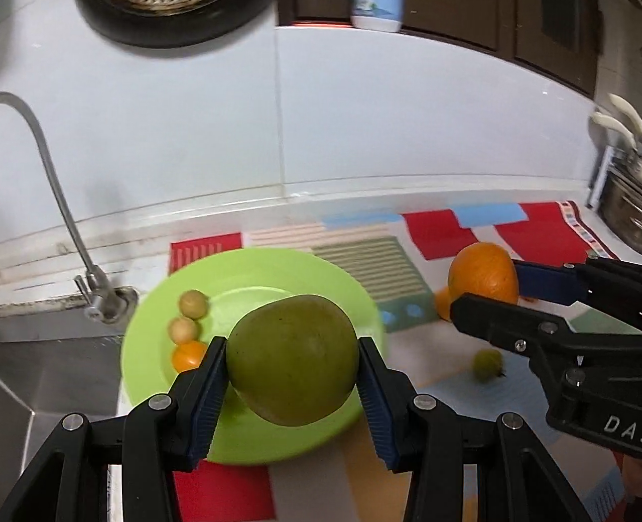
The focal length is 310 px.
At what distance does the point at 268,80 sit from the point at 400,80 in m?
0.154

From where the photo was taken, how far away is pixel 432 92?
0.328 metres

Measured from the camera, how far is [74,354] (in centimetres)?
24.2

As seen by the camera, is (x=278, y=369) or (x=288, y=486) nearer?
(x=278, y=369)

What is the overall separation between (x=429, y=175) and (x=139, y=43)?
39.1 centimetres

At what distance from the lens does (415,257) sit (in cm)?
35.4

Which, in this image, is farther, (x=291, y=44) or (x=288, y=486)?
(x=291, y=44)

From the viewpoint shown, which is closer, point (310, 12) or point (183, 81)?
point (183, 81)

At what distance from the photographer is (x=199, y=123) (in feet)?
0.944

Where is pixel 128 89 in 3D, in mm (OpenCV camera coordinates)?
(-195, -181, 237)

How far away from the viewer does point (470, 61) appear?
1.010 feet

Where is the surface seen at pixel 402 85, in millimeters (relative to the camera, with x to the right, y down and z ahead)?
(101, -208, 316)

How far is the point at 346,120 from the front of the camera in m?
0.330

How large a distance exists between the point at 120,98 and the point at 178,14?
0.372 feet

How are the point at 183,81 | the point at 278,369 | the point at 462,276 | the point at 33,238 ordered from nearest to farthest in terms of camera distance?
the point at 278,369 < the point at 462,276 < the point at 183,81 < the point at 33,238

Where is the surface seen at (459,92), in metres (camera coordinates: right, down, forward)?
(0.188, -0.220, 0.335)

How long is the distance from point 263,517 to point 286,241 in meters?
0.282

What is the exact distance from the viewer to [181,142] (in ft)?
0.966

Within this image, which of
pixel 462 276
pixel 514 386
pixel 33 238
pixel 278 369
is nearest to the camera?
pixel 278 369

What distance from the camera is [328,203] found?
0.377 metres

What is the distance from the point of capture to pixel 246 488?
15.6cm

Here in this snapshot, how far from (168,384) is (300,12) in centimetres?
42.3

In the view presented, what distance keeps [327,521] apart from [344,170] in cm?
35.7
